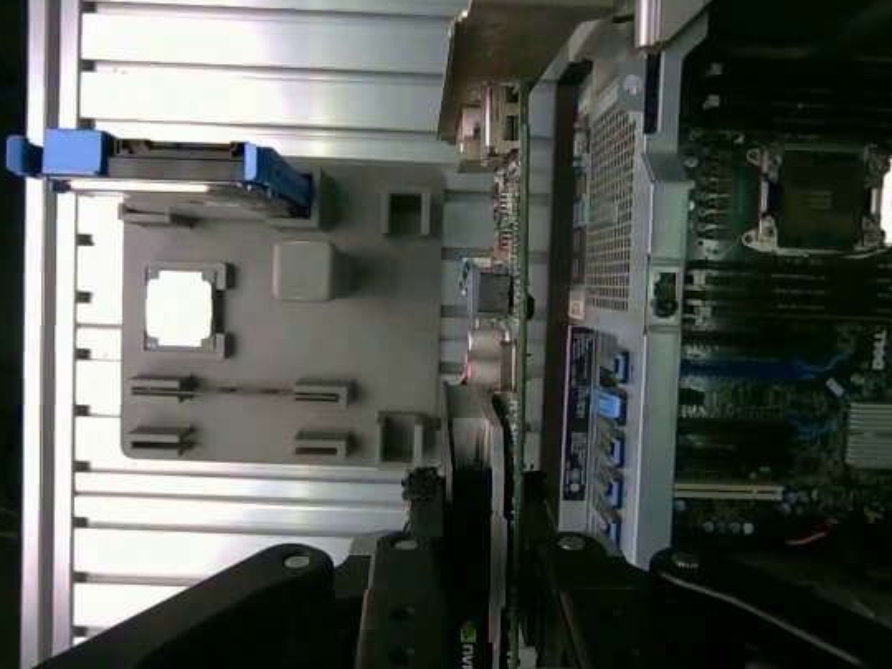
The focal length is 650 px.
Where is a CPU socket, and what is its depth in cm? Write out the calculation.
Location: (821, 190)
Endpoints: (761, 197), (880, 204)
Size in pixels = √((880 - 761)² + (204 - 197)²) = 119 px
Actual size ≈ 8.0 cm
Distance = focal length · actual size / size in pixels = 650 · 8.0 / 119 = 43.7 cm
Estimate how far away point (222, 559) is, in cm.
46.1
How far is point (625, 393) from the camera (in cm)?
30.9
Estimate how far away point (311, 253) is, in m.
0.306
